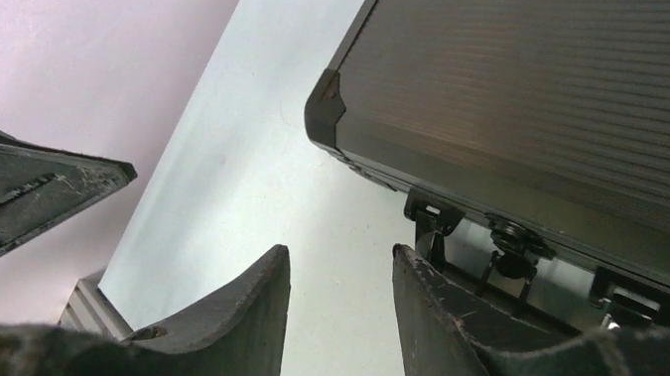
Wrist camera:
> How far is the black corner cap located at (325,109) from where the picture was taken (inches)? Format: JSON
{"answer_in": 11.3}
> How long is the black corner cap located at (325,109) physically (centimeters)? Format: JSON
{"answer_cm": 5.2}
